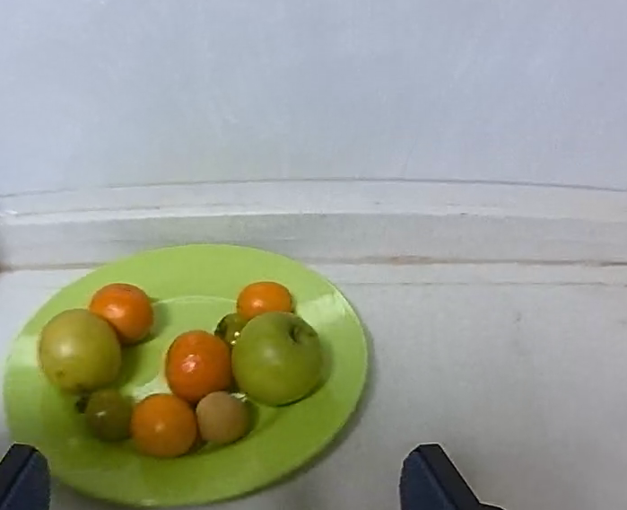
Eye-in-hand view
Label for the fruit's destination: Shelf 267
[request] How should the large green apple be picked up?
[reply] It should be grasped gently around its sides to avoid bruising it or disturbing the neighbouring fruits.
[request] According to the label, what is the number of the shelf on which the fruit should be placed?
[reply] Shelf 267
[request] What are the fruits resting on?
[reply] The fruits are resting on a green plate.
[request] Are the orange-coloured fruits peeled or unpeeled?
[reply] Unpeeled
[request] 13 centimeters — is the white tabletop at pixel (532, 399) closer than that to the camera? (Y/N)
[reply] N
